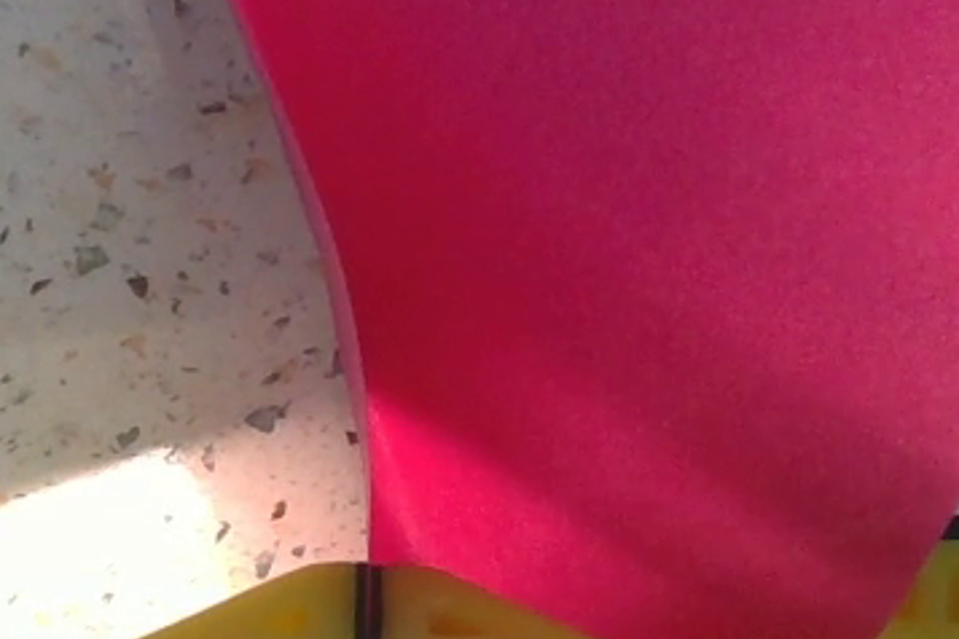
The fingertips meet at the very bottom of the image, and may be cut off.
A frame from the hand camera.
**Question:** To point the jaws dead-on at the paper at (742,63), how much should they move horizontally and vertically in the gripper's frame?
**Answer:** It's 3.3 centimeters to the right and 4.4 centimeters up.

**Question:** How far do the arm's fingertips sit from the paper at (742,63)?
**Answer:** It's 6.0 centimeters.

